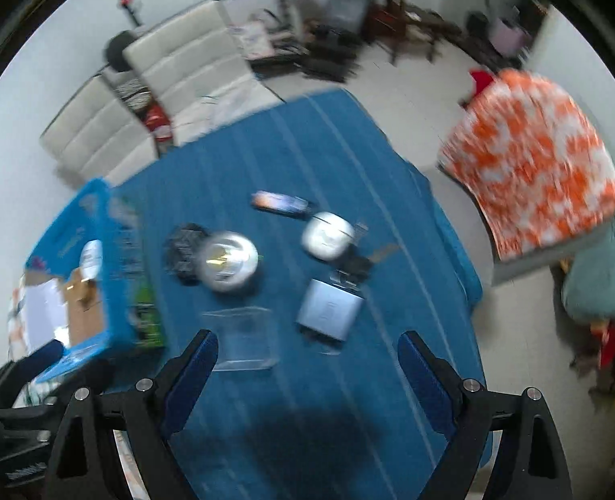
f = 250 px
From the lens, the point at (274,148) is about 13.7 inches away.
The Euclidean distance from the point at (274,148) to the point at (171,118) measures 32.1 inches.
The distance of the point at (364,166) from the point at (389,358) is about 9.9 inches.
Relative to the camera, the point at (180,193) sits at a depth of 13.8 inches.
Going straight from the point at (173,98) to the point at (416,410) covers 46.5 inches.
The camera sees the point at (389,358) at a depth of 10.2 inches.
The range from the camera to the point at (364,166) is 12.8 inches.
